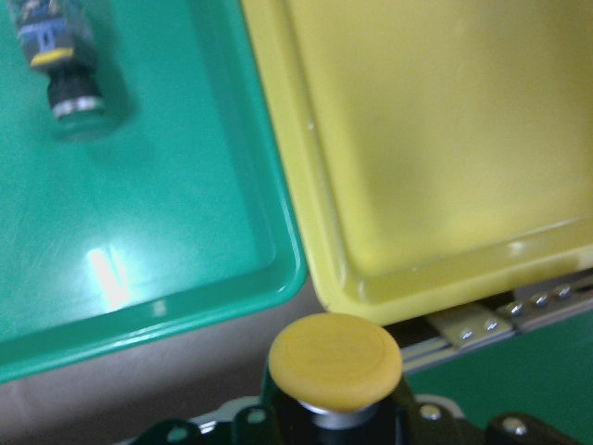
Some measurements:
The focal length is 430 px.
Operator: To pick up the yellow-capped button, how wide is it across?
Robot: 3.7 centimetres
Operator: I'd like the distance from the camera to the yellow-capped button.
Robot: 12.2 centimetres
